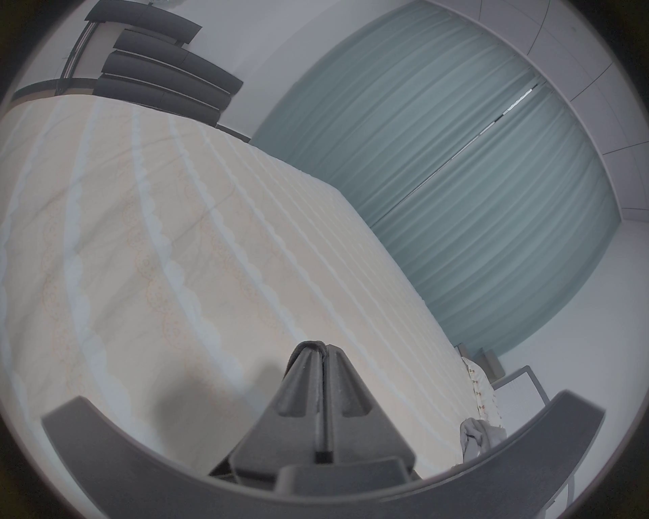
Q: How far back from the lens is the surface at x=358, y=246 (centimeters)?
A: Close to 56.9 cm.
Q: How far back from the lens is the surface at x=466, y=267 (centimeters)?
A: Close to 110.6 cm.
Q: How far back from the lens is the surface at x=310, y=147 (centimeters)?
A: Close to 144.1 cm.
Q: How far back from the lens is the surface at x=181, y=293 (centimeters)?
A: Close to 11.1 cm.
Q: How far back from the lens is the surface at x=336, y=145 (centimeters)?
A: Close to 134.2 cm.
Q: How far back from the lens is the surface at x=436, y=348 (centimeters)?
A: Close to 56.5 cm.
